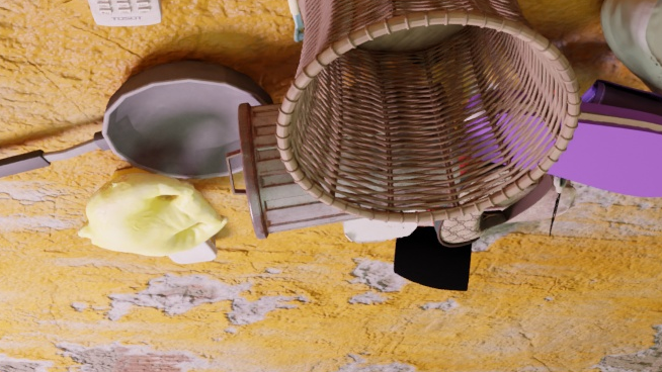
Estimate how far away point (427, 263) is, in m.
1.214
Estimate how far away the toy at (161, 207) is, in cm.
103.0
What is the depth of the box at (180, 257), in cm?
113.7
